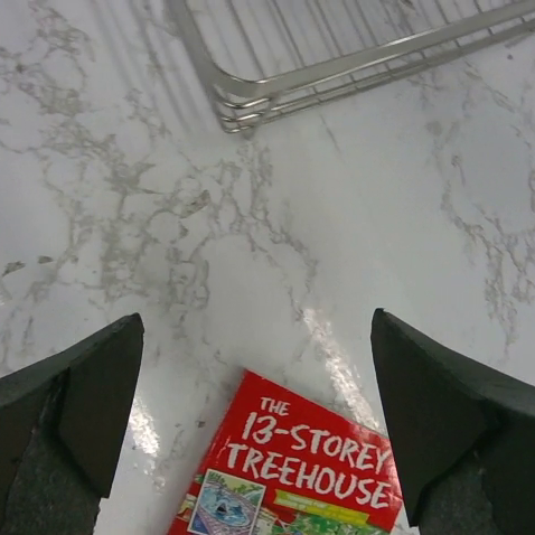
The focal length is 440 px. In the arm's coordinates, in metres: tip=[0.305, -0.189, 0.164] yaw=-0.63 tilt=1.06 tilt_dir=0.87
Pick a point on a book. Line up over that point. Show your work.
Book: at (290, 469)
Spot straight below the gripper: (231, 337)
Gap right in the image ≈ 0.037 m
Gap up in the image ≈ -0.083 m
Image right, in the arm's axes = (cos(yaw), sin(yaw)) = (cos(-0.63), sin(-0.63)) = (0.808, -0.589)
Image up, in the arm's axes = (-sin(yaw), cos(yaw)) = (0.589, 0.808)
Move = gap right × image right + gap up × image up = 0.037 × (0.808, -0.589) + (-0.083) × (0.589, 0.808) = (-0.019, -0.089) m
Goal = tip + move = (0.305, -0.189) + (-0.019, -0.089) = (0.286, -0.278) m
Distance to move = √((-0.019)² + (-0.089)²) = 0.091 m
Already lined up (within 0.02 m)? 0.091 ≥ 0.02, so no
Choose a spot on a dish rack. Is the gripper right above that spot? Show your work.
Dish rack: at (270, 58)
Spot straight below the gripper: (231, 337)
Gap right in the image ≈ 0.027 m
Gap up in the image ≈ 0.205 m
Image right, in the arm's axes = (cos(yaw), sin(yaw)) = (cos(-0.63), sin(-0.63)) = (0.808, -0.589)
Image up, in the arm's axes = (-sin(yaw), cos(yaw)) = (0.589, 0.808)
Move = gap right × image right + gap up × image up = 0.027 × (0.808, -0.589) + 0.205 × (0.589, 0.808) = (0.143, 0.150) m
Goal = tip + move = (0.305, -0.189) + (0.143, 0.150) = (0.448, -0.039) m
Distance to move = √(0.143² + 0.150²) = 0.207 m
Lined up (within 0.02 m)? 0.207 ≥ 0.02, so no
